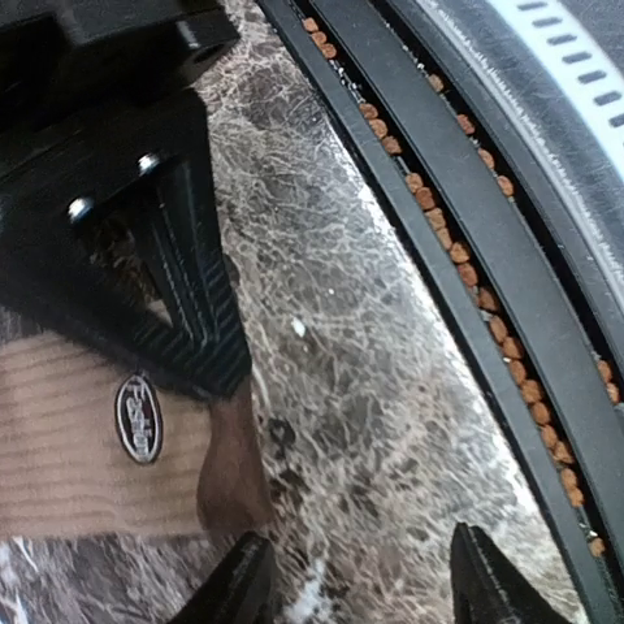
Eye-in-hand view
**To measure how far the tan sock at pixel [42, 467] is from the gripper, holding the tape's zero end at the gripper, which way would the tape run as seen from the camera, left or right?**
Left

**If the tan sock at pixel [42, 467] slid a bit leftward in the camera's view, would the room between it and the gripper become larger or smaller?**
Larger

